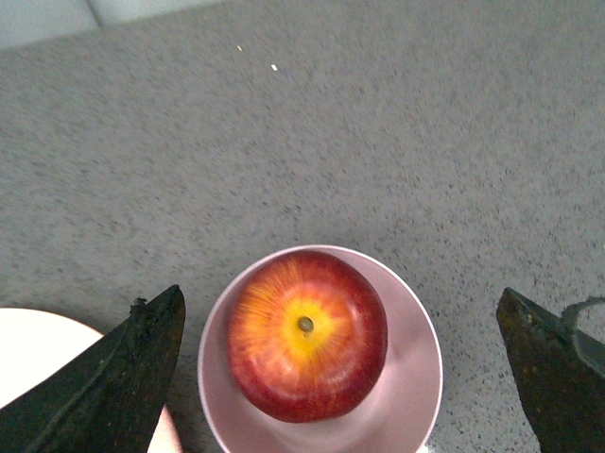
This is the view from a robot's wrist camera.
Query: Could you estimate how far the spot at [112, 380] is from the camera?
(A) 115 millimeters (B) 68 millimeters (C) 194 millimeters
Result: (B)
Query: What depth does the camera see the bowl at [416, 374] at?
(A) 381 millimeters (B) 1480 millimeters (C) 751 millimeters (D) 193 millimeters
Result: (D)
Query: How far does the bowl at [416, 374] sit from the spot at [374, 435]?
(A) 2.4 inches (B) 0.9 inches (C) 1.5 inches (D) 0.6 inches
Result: (C)
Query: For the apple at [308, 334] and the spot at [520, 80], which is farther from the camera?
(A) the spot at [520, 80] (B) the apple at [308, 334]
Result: (A)
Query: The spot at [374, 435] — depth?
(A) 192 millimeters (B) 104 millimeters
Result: (A)
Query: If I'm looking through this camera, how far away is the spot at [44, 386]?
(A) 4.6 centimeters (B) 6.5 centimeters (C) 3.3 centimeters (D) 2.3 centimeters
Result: (B)
